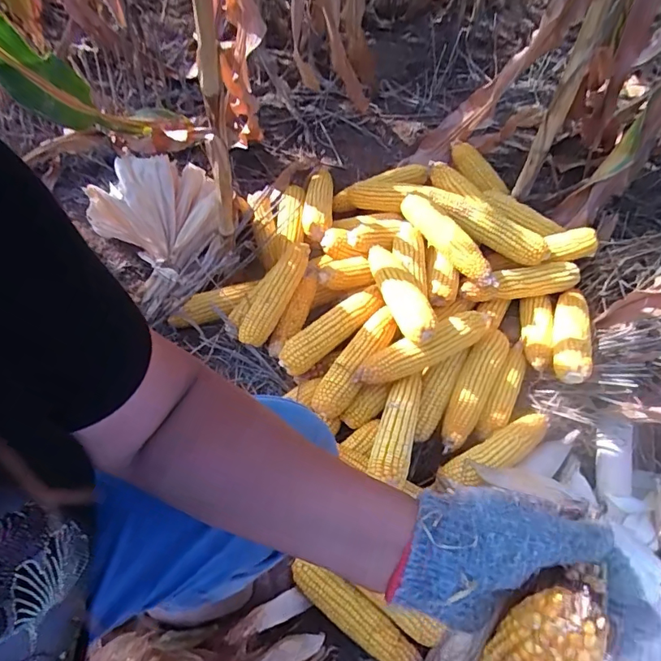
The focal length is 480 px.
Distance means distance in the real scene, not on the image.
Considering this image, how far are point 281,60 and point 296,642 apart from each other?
139.3cm

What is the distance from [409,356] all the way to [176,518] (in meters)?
0.46

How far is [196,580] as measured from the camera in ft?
1.35

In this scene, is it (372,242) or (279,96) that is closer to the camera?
(372,242)

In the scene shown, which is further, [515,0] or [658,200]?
[515,0]

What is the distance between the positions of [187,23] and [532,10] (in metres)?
1.07

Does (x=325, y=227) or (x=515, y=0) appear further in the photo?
(x=515, y=0)

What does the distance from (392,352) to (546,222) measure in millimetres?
451

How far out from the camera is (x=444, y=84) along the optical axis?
1341 mm

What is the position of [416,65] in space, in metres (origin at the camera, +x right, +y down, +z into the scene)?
(0.240, -0.744, 1.359)

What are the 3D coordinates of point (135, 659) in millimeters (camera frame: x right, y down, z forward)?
(-252, 425, 625)

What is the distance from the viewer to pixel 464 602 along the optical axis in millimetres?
289

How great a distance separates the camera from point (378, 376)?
755 mm

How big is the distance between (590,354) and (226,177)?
0.65 meters

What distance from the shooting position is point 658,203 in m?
1.10

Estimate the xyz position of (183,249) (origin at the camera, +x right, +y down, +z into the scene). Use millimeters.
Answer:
(-272, -150, 897)

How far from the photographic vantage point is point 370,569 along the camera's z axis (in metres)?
0.30

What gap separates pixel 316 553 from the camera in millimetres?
320

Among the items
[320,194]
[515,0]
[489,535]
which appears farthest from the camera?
[515,0]

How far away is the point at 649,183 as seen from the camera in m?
1.16

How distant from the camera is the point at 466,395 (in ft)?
2.62

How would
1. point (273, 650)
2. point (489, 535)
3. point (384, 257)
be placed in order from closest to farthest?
point (489, 535)
point (273, 650)
point (384, 257)

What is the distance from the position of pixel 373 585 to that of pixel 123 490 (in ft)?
0.68
